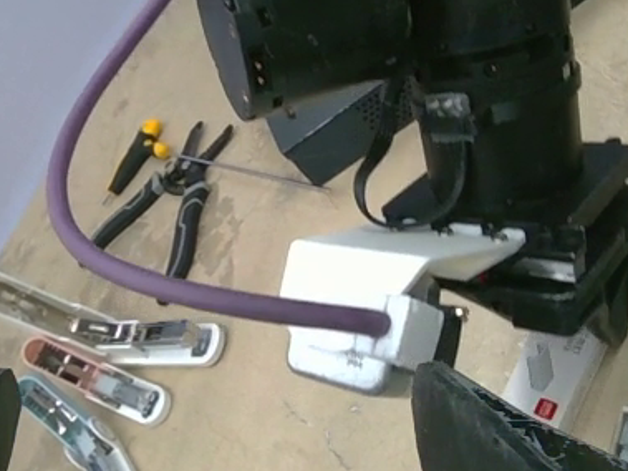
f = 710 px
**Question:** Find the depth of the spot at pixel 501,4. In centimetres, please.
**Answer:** 21.4 cm

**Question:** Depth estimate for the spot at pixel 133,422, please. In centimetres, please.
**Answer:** 47.9 cm

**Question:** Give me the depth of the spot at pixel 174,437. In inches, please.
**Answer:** 17.8 in

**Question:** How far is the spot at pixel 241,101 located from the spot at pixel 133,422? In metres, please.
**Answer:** 0.327 m

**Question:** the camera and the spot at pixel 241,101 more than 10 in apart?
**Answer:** No

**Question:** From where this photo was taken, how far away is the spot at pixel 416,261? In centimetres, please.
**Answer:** 20.9 cm

